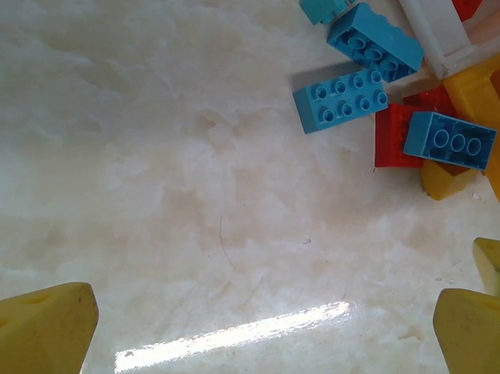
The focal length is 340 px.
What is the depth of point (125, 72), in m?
0.20
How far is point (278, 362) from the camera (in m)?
0.24
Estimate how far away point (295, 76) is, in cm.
24.6
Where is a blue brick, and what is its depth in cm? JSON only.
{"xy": [364, 35], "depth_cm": 23.5}
